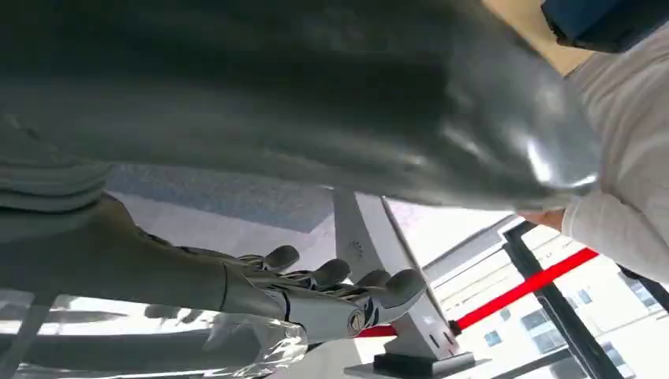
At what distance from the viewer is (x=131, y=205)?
1524 mm

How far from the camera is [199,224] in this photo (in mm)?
1792

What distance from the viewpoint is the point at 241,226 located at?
1924mm

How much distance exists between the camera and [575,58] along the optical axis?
47.9 cm

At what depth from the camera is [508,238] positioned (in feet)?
10.53

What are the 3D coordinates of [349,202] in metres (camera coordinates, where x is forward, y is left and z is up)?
(1.467, -0.064, -0.045)

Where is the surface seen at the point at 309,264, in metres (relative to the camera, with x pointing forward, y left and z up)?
(2.627, 0.194, -0.560)

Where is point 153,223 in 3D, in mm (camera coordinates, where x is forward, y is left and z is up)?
(1665, 889, -156)

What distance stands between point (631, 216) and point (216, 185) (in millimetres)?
1471

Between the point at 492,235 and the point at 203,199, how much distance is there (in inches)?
104.46

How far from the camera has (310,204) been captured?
196.7 centimetres

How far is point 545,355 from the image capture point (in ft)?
9.78

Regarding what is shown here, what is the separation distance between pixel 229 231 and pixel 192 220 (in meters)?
0.24

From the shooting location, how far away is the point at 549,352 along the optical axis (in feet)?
9.81

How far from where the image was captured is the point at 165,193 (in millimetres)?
1533
